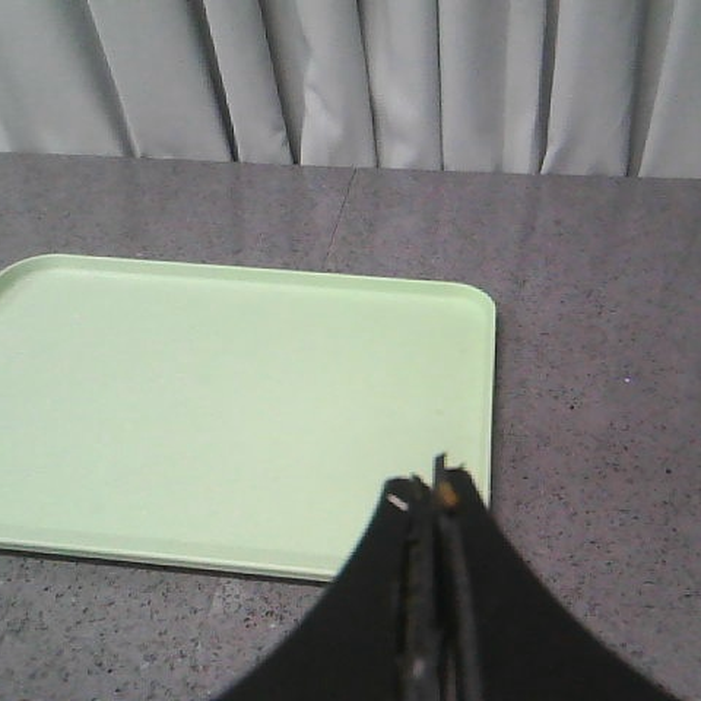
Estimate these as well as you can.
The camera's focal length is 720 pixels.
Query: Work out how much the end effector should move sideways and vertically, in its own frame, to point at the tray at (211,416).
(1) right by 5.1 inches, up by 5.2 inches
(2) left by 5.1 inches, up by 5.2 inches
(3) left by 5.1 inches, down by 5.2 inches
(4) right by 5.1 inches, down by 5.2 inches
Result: 3
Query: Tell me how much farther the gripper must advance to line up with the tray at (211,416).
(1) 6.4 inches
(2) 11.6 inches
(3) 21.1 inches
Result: 2
